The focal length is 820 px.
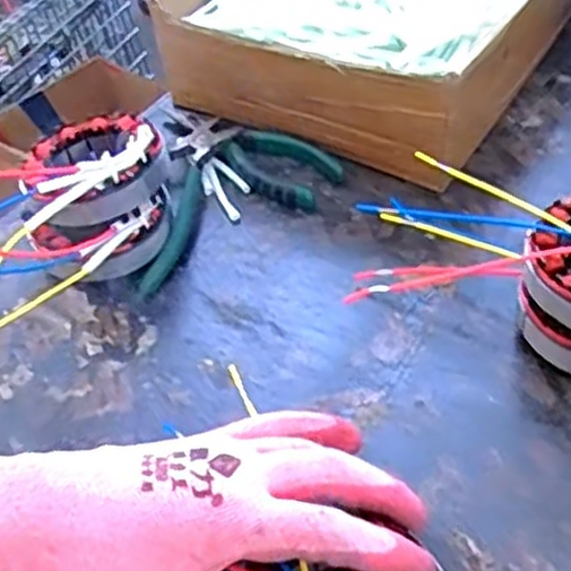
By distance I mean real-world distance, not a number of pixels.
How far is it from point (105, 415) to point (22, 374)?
0.06 m

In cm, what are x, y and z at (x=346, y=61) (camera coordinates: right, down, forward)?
(3.9, -14.2, 50.9)

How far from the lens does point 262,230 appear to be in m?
0.53

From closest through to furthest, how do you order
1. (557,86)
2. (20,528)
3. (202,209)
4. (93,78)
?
(20,528) < (202,209) < (557,86) < (93,78)

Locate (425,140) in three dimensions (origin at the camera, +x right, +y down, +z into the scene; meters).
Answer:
(0.090, -0.093, 0.515)

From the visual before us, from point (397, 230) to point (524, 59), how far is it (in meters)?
0.18

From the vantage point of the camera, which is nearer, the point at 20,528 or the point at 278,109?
the point at 20,528

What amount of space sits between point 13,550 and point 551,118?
46.2cm

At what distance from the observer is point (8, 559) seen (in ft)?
1.00

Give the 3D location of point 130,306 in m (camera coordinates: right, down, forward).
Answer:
(-0.091, 0.011, 0.494)

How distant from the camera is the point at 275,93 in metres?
0.56

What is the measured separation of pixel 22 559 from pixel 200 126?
34.2 centimetres

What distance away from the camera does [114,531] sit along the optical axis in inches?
12.14

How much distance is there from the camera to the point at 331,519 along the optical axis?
32.3 cm

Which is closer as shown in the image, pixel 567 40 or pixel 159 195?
pixel 159 195

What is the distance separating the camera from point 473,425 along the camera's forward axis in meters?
0.42

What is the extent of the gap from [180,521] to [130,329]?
188mm

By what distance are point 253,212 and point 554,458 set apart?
243 mm

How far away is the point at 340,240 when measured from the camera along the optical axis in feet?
1.71

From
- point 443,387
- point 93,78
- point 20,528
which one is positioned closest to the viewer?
point 20,528

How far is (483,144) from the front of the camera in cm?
57.2

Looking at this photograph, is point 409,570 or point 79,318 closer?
point 409,570

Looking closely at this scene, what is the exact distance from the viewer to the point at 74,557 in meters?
0.31
